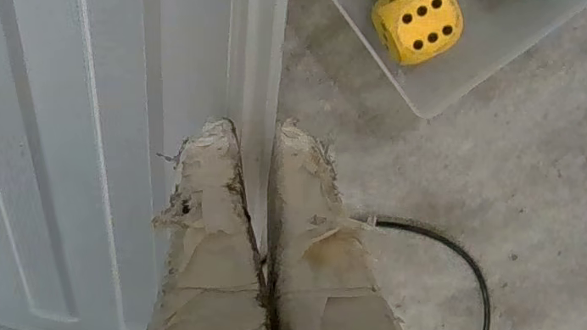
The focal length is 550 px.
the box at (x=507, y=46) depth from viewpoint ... 404 mm
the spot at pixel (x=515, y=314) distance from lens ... 557 mm
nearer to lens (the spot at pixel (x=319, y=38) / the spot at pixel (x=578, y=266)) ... the spot at pixel (x=319, y=38)
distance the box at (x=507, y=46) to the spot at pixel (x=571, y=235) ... 219 mm
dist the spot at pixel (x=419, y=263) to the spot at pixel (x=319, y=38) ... 229 mm
